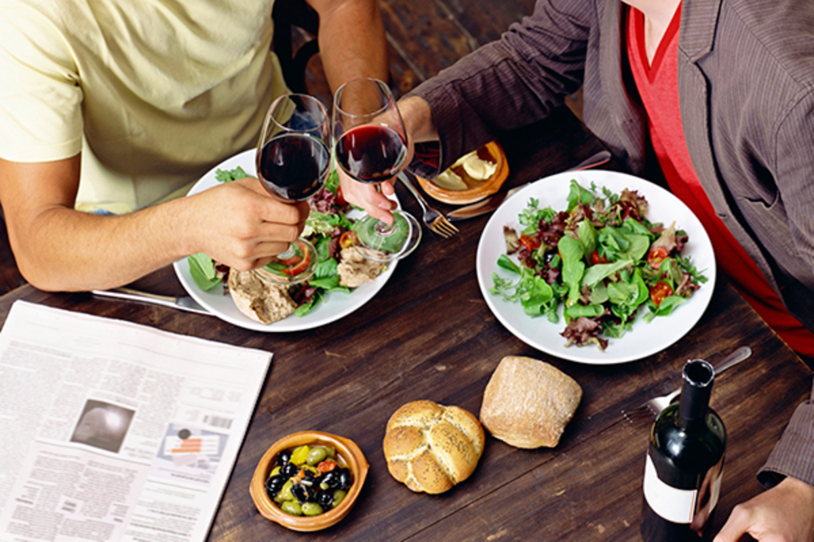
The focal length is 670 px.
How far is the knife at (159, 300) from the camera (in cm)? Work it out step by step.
Edges: (92, 293), (212, 314)
Actual size parallel to the image plane ≈ 25.0 cm
Size in the image = sqrt((212 - 92)^2 + (314 - 293)^2) = 122 px
Depth = focal length * actual size / size in the image = 670 * 25.0 / 122 = 137.3 cm
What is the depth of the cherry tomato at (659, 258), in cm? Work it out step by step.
Edges: (663, 247), (650, 265)
Actual size parallel to the image plane ≈ 4.4 cm
Size in the image = sqrt((663 - 650)^2 + (265 - 247)^2) = 22 px
Depth = focal length * actual size / size in the image = 670 * 4.4 / 22 = 134.0 cm
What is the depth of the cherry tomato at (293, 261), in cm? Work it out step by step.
Edges: (281, 272), (310, 244)
Actual size parallel to the image plane ≈ 8.1 cm
Size in the image = sqrt((310 - 281)^2 + (272 - 244)^2) = 40 px
Depth = focal length * actual size / size in the image = 670 * 8.1 / 40 = 135.7 cm
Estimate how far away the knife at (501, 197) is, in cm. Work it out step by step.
Edges: (448, 220), (611, 155)
Actual size parallel to the image plane ≈ 38.0 cm
Size in the image = sqrt((611 - 448)^2 + (220 - 155)^2) = 175 px
Depth = focal length * actual size / size in the image = 670 * 38.0 / 175 = 145.5 cm
